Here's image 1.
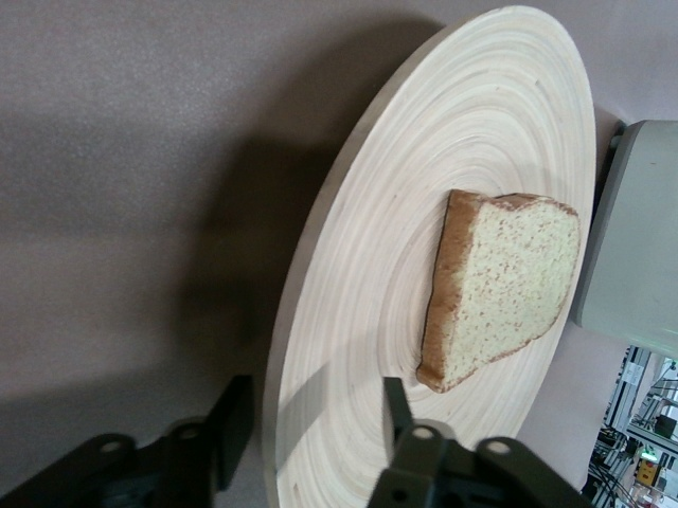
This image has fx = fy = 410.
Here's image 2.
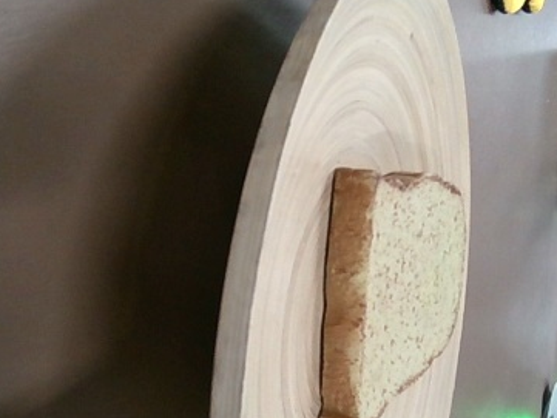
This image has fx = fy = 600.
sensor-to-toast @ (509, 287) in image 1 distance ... 257 millimeters
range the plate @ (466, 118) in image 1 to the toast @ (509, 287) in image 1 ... 114 millimeters
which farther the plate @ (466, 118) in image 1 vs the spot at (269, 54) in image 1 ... The plate @ (466, 118) in image 1
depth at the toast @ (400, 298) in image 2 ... 276 millimeters
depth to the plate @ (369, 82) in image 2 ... 252 millimeters
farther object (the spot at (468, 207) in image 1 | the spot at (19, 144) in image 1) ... The spot at (468, 207) in image 1
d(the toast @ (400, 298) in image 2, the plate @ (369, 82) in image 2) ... 98 millimeters
